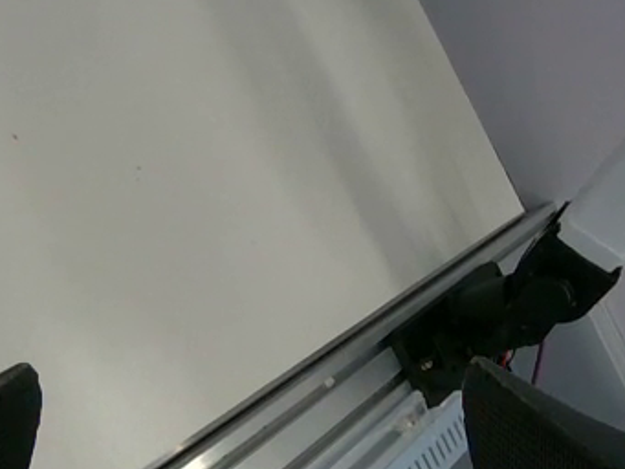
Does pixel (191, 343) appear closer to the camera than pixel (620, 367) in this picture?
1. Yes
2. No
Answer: 1
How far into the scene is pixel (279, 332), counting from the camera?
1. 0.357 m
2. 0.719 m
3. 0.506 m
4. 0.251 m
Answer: 3
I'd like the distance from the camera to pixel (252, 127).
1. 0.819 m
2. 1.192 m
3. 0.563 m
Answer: 3
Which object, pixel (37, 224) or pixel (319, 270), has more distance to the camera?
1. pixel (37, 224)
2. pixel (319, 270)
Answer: 2
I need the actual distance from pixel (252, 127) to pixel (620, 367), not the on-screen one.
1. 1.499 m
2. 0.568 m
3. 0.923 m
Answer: 2
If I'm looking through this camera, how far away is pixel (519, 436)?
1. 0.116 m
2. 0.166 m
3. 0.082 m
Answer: 1
